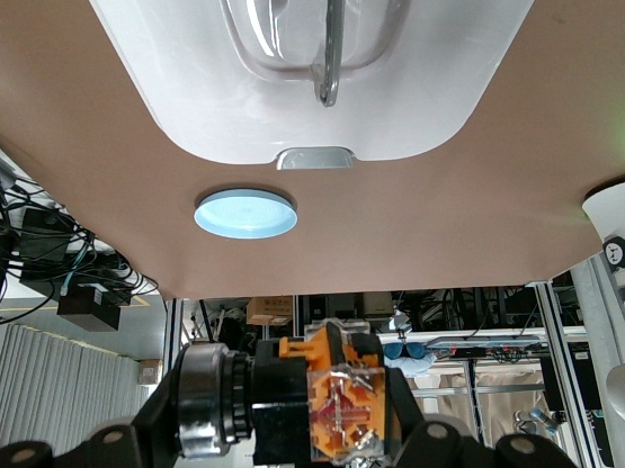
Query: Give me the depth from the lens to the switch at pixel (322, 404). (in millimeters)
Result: About 134 millimeters.
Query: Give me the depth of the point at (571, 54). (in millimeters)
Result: About 468 millimeters.
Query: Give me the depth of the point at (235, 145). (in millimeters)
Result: About 338 millimeters.
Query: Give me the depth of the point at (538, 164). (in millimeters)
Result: About 683 millimeters.
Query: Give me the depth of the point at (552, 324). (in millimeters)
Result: About 1437 millimeters.
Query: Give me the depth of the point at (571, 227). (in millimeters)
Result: About 931 millimeters.
